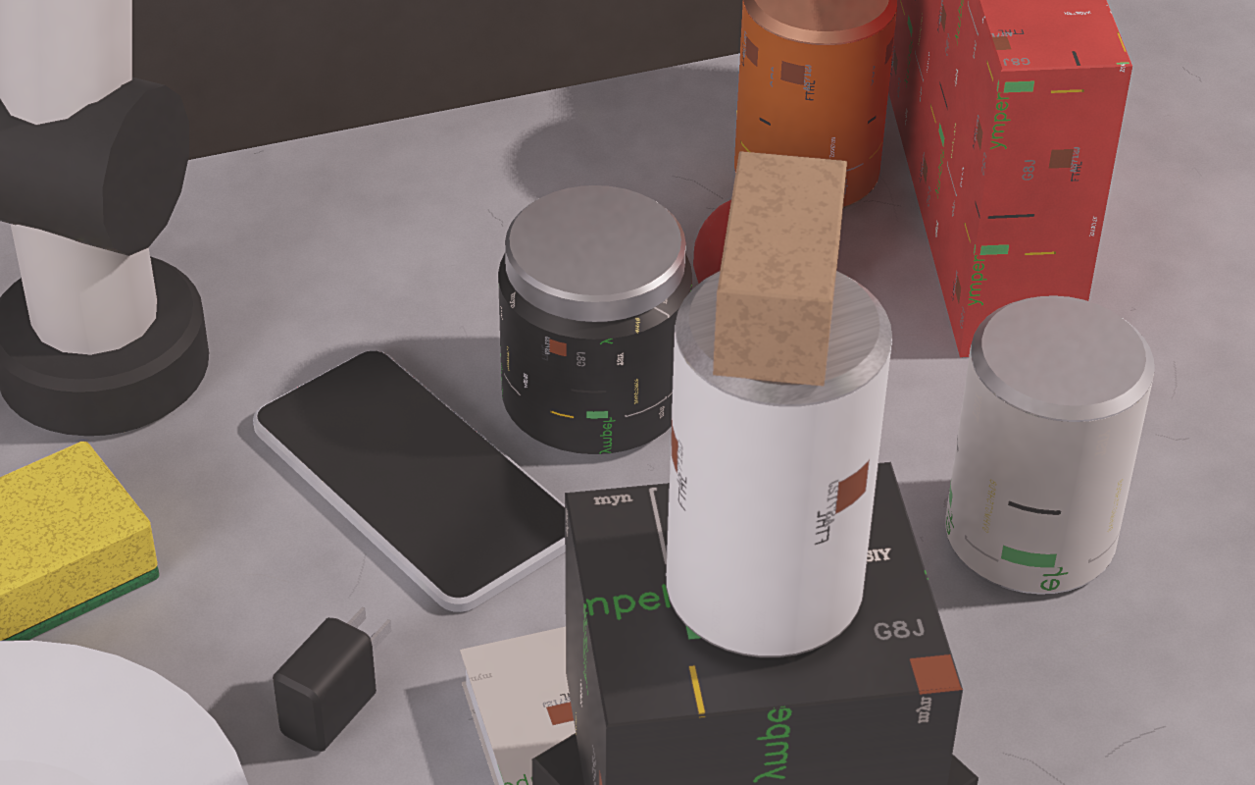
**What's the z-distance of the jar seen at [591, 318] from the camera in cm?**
103.9 cm.

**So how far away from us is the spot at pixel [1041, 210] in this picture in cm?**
108.9 cm.

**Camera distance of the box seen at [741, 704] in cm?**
79.0 cm.

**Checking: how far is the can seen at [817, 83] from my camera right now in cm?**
116.5 cm.

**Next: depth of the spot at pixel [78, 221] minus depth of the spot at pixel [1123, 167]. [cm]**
-23.7 cm.

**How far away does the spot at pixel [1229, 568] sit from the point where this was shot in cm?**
105.2 cm.

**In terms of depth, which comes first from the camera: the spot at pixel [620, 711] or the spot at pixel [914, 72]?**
The spot at pixel [620, 711].

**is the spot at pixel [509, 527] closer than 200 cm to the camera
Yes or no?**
Yes.

